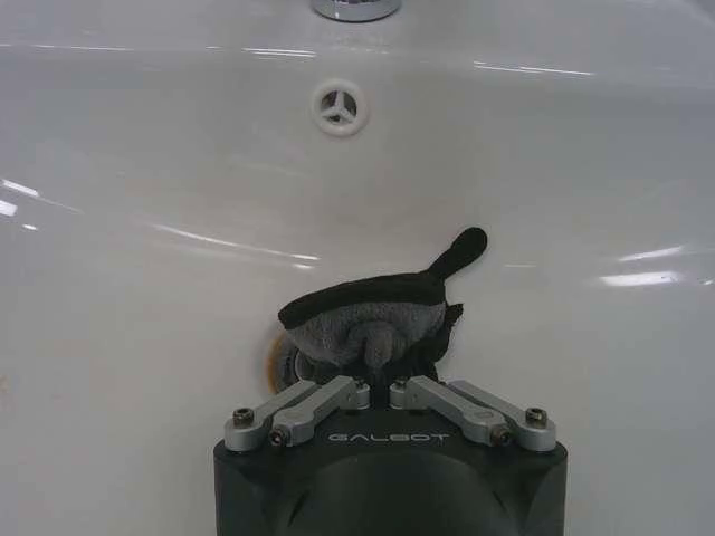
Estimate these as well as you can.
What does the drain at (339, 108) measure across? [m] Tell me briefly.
Just about 0.028 metres.
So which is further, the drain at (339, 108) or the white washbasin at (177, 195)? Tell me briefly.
The white washbasin, by depth.
